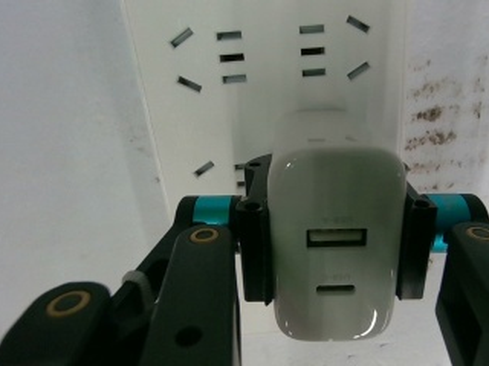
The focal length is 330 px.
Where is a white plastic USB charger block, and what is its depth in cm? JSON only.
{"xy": [336, 179], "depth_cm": 7.8}
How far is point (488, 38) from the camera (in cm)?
13.1
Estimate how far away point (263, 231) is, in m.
0.082
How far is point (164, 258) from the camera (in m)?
0.076
